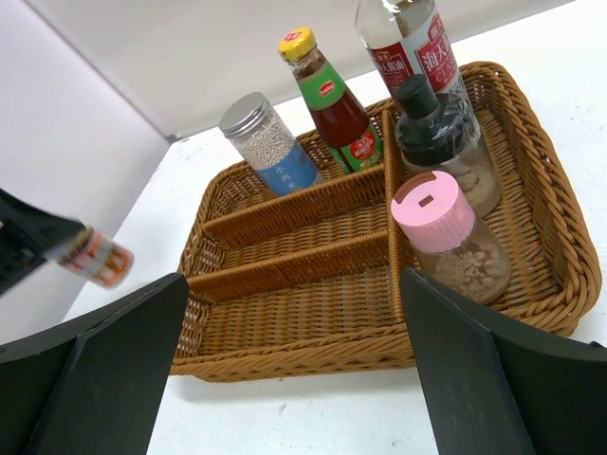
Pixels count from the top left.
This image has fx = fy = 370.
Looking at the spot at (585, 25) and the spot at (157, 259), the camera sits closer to the spot at (585, 25).
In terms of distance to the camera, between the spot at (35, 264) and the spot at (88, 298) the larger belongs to the spot at (88, 298).
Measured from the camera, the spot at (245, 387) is 38 cm away.
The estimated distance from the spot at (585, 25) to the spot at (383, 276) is 37 cm.
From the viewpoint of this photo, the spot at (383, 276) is 36 cm away.
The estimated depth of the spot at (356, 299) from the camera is 36 cm.
